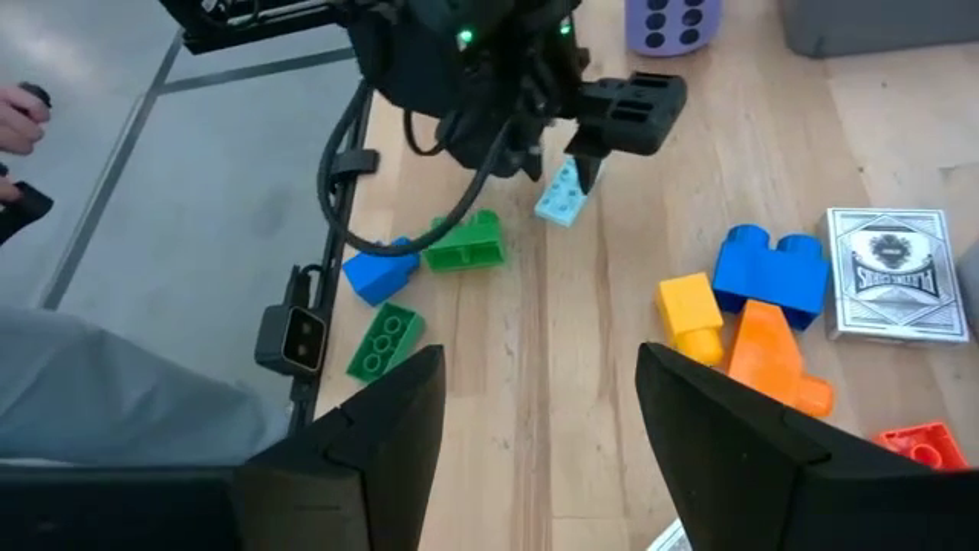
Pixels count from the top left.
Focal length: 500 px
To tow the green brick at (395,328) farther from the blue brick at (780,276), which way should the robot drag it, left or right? left
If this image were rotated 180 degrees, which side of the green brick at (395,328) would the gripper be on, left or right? left
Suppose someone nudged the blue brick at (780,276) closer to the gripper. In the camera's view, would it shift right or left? left
